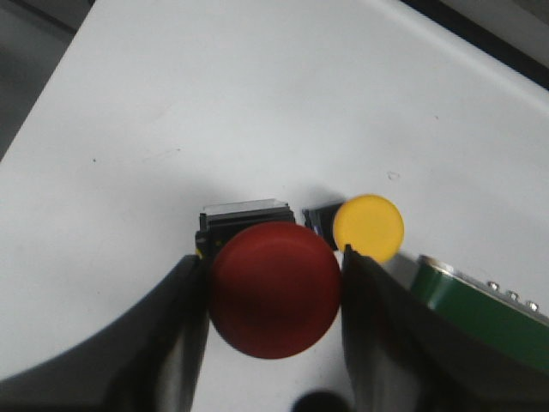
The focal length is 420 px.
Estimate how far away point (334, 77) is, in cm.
29.4
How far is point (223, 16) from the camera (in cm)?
28.3
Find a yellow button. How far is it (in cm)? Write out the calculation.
Pixel: (369, 223)
Endpoints: (336, 215), (402, 236)
Span in the image = √((402 - 336)² + (236 - 215)²) = 69 px
Real span ≈ 3.7 cm
Distance from the camera = focal length · real span / span in the image = 420 · 3.7 / 69 = 22.5 cm
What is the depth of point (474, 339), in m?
0.079
